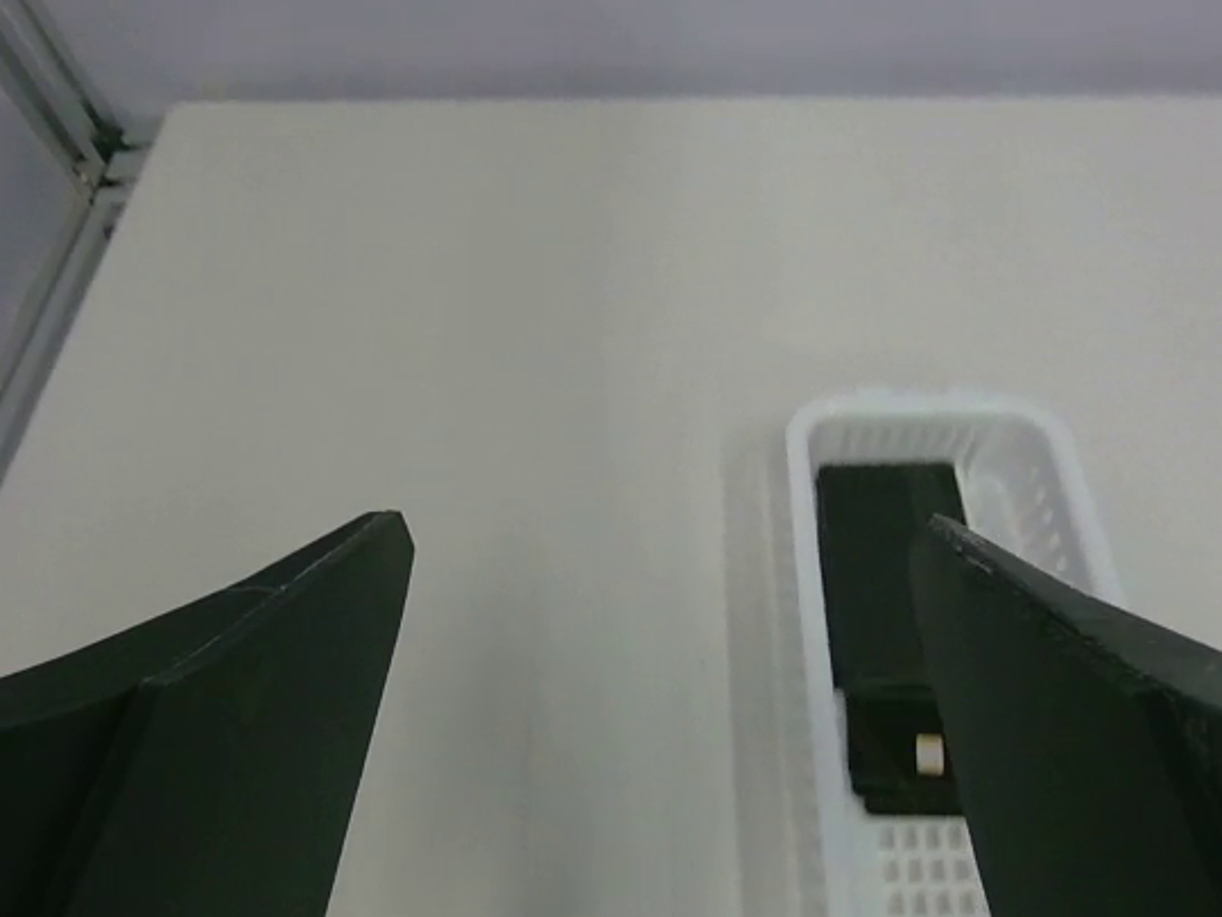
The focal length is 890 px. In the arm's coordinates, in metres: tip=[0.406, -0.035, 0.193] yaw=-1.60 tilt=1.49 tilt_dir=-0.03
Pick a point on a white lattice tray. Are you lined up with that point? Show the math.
White lattice tray: at (899, 902)
Spot straight below the gripper: (662, 799)
Offset right in the image: about 0.075 m
Offset up in the image: about -0.031 m
Image right, in the arm's axes = (cos(yaw), sin(yaw)) = (cos(-1.60), sin(-1.60)) = (-0.029, -1.000)
Image up, in the arm's axes = (-sin(yaw), cos(yaw)) = (1.000, -0.029)
Move = offset right * image right + offset up * image up = 0.075 * (-0.029, -1.000) + (-0.031) * (1.000, -0.029) = (-0.033, -0.074) m
New position = tip + move = (0.406, -0.035) + (-0.033, -0.074) = (0.373, -0.109) m
Length of the move = sqrt((-0.033)^2 + (-0.074)^2) = 0.081 m
Lined up (within 0.02 m)? 0.081 >= 0.02, so no
